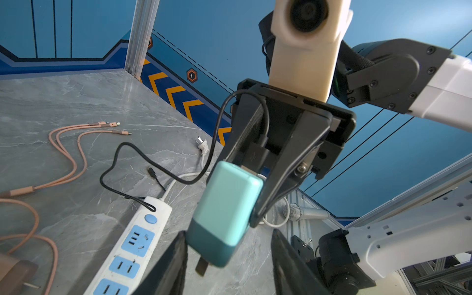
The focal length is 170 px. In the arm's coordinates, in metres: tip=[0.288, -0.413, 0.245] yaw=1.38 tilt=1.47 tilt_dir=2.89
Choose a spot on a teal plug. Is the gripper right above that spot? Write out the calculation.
Teal plug: at (223, 212)
Spot straight below the gripper: (231, 237)
Error right in the image ≈ -0.014 m
Error up in the image ≈ 0.000 m
Image right, in the arm's axes = (cos(yaw), sin(yaw)) = (cos(1.38), sin(1.38)) = (0.190, 0.982)
Image up, in the arm's axes = (-sin(yaw), cos(yaw)) = (-0.982, 0.190)
Move = error right × image right + error up × image up = -0.014 × (0.190, 0.982) + 0.000 × (-0.982, 0.190) = (-0.003, -0.014) m
New position = tip + move = (0.288, -0.413) + (-0.003, -0.014) = (0.285, -0.427) m
Length of the move = √((-0.003)² + (-0.014)²) = 0.014 m
Lined up (within 0.02 m)? 0.014 < 0.02, so yes
